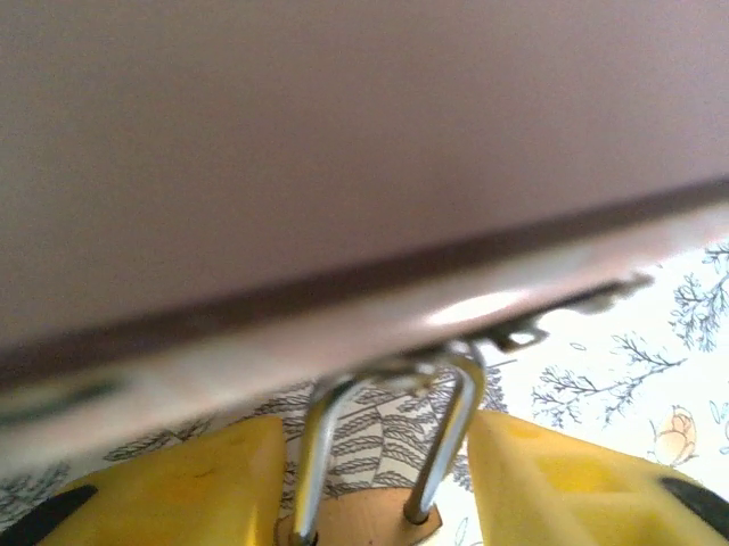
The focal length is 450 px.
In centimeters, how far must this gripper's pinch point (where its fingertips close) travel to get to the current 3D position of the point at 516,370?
4.5

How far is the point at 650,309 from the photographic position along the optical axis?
0.14 metres

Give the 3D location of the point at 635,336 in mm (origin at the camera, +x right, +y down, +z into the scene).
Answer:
(80, 19, 132)

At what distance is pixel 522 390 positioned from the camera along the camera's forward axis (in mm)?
117

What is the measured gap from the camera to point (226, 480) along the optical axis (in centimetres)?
6.8

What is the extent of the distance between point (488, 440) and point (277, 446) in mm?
38

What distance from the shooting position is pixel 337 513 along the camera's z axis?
0.307 ft

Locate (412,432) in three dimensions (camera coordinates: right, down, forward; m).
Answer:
(0.011, 0.038, 0.106)

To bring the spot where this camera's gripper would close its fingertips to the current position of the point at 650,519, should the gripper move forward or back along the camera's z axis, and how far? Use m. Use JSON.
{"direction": "back", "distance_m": 0.038}

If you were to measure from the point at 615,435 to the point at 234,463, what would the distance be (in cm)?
10.7

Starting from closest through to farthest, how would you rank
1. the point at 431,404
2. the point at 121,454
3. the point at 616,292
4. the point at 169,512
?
the point at 169,512 < the point at 121,454 < the point at 431,404 < the point at 616,292

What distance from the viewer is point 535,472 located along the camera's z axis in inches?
2.74

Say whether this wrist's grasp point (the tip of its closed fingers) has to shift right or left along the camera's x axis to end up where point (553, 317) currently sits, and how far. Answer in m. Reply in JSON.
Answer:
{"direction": "right", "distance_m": 0.050}

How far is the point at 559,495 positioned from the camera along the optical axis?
0.06 meters

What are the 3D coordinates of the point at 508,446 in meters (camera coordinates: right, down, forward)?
(0.024, 0.029, 0.075)

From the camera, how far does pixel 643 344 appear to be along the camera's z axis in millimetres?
132

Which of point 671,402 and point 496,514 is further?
point 671,402

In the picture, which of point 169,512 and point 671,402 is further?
point 671,402

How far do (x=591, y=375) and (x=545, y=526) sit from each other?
8.2 cm

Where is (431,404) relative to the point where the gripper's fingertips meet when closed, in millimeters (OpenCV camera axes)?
(14, -2, 15)

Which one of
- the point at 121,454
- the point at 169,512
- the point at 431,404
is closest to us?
the point at 169,512

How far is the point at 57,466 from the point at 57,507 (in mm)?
29

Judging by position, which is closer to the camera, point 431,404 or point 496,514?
point 496,514

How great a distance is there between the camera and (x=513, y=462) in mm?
69

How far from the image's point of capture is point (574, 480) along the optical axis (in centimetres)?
7.2

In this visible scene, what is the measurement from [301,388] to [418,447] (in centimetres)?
3.2

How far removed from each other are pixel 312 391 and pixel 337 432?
0.01 m
